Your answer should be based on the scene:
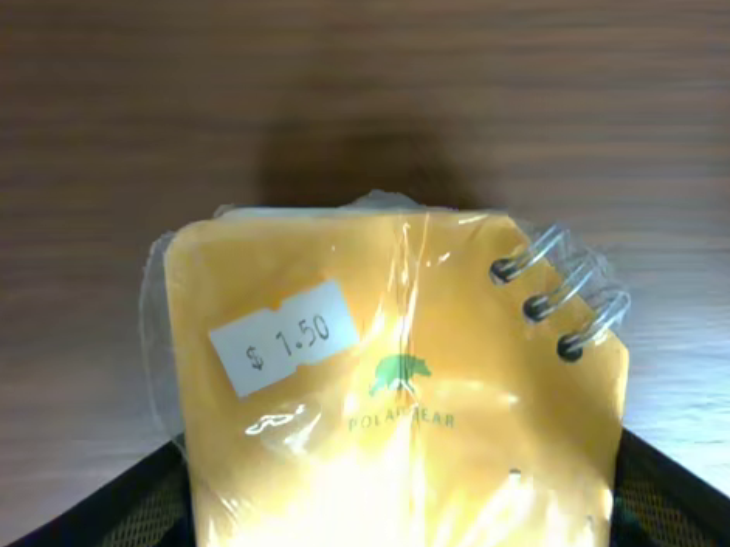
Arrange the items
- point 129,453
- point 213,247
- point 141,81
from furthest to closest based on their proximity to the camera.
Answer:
point 129,453, point 141,81, point 213,247

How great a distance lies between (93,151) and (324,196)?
0.048m

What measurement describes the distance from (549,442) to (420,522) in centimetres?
2.4

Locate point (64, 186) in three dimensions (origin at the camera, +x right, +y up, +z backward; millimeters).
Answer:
(-63, 18, -111)

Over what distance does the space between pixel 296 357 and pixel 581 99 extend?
8.1 cm

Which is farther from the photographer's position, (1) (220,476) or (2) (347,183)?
(2) (347,183)

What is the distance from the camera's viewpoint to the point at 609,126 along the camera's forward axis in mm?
105

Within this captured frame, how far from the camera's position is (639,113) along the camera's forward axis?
0.104 metres

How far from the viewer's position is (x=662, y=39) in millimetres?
101

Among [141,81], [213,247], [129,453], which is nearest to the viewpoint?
[213,247]

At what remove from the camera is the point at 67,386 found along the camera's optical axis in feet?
0.405

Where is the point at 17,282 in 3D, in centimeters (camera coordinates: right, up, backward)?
(-7.6, -0.2, -11.7)

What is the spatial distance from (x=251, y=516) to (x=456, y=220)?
54mm

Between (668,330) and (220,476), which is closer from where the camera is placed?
(220,476)

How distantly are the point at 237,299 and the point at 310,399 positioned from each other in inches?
0.70

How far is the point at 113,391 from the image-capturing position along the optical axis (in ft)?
0.405

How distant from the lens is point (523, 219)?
11.1 cm

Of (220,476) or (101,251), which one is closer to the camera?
(220,476)

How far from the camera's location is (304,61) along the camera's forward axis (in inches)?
4.09

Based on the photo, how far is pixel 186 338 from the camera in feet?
0.245

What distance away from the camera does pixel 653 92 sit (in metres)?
0.103

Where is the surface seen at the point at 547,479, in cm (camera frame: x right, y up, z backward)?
(2.9, -3.2, -7.6)

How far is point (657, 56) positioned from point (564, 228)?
0.135 feet
